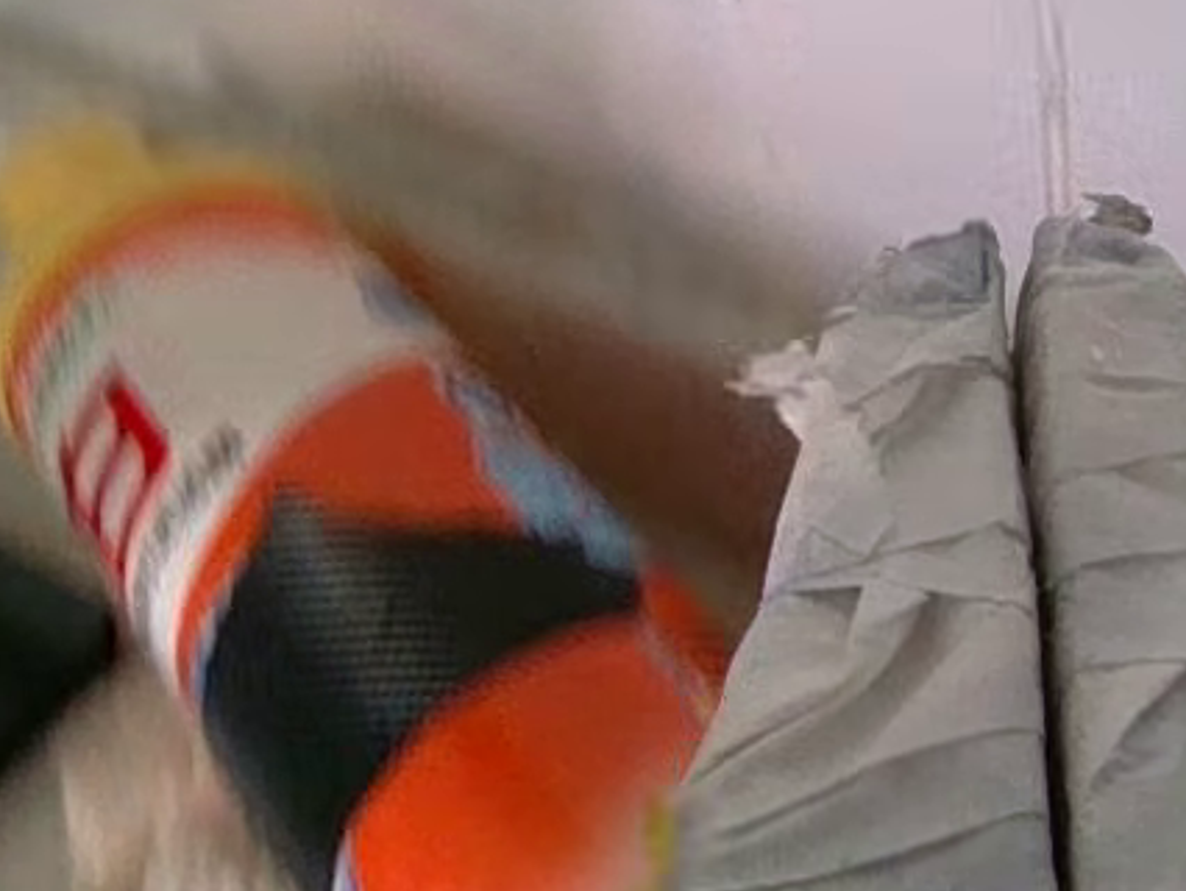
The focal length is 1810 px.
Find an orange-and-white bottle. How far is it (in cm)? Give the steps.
Location: (338, 613)
Opposite edges: (222, 771), (606, 504)
Span in pixels = sqrt((606 - 222)^2 + (771 - 504)^2) = 468 px
Real span ≈ 5.1 cm
Depth = focal length * real span / span in pixels = 1810 * 5.1 / 468 = 19.7 cm
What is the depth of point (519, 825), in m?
0.174
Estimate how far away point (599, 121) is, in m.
0.231
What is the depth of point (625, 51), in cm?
22.2
